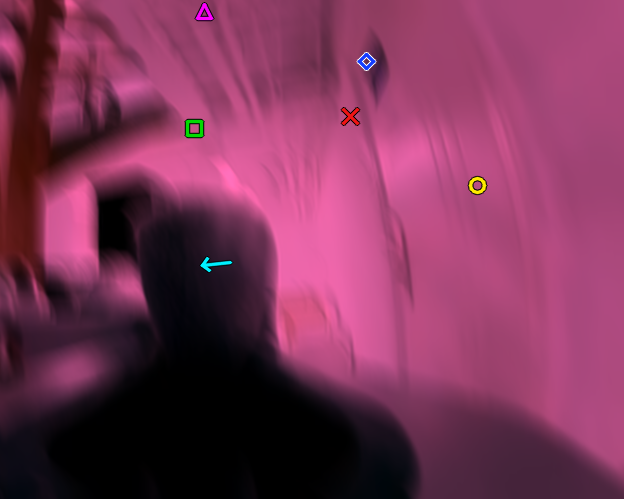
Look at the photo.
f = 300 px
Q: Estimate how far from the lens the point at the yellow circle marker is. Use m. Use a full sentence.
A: The range from the camera to the point at the yellow circle marker is 0.78m.
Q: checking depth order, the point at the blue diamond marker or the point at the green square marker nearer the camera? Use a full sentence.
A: In the comparison between the point at the blue diamond marker and the point at the green square marker, the closer to the camera is the point at the blue diamond marker.
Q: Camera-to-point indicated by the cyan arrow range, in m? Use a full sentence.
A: The camera is separated from the point indicated by the cyan arrow by 0.09m.
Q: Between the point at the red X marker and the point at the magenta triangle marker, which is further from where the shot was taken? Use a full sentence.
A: Checking the point at the magenta triangle marker against the point at the red X marker, the farther from the camera turns out to be the point at the red X marker.
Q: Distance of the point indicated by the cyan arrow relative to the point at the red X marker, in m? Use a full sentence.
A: Measured in 3D, the distance from the point at the red X marker to the point indicated by the cyan arrow is 2.17m.
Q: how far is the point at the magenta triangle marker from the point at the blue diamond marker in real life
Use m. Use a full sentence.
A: A string stretched from the point at the blue diamond marker to the point at the magenta triangle marker would measure 0.89m.
